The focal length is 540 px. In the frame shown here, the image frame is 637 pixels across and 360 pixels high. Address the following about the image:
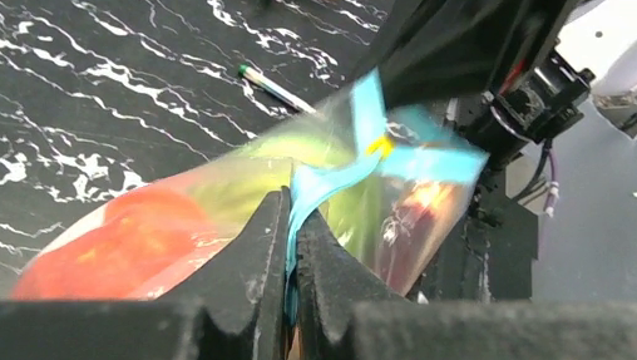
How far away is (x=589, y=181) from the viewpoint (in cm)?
70.1

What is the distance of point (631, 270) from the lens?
0.632 m

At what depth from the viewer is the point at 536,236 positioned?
1.936 ft

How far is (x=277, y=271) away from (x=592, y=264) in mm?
602

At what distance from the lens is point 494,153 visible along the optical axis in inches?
23.27

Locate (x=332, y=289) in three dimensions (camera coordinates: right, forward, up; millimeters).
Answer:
(2, 85, -17)

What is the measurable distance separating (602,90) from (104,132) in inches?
29.49

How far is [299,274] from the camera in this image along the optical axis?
0.093 metres

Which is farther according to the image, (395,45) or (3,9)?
(3,9)

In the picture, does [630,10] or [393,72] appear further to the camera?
[630,10]

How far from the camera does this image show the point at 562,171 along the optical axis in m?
0.687

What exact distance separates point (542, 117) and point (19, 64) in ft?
1.552

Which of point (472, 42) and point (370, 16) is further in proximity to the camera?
point (370, 16)

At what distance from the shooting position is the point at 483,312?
0.112ft

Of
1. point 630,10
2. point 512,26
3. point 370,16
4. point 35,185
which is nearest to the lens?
point 512,26

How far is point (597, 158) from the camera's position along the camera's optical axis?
0.743 m

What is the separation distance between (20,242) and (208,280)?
0.322 metres

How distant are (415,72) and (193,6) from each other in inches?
15.05

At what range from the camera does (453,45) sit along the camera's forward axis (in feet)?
0.806

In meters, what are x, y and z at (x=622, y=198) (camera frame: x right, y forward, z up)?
(0.391, 0.711, -0.023)

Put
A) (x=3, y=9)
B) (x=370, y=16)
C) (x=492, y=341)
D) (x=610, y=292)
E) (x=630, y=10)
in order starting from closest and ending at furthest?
1. (x=492, y=341)
2. (x=3, y=9)
3. (x=630, y=10)
4. (x=610, y=292)
5. (x=370, y=16)

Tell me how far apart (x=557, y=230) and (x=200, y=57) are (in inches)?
16.91

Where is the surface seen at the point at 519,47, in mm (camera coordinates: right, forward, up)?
(95, 255, 63)
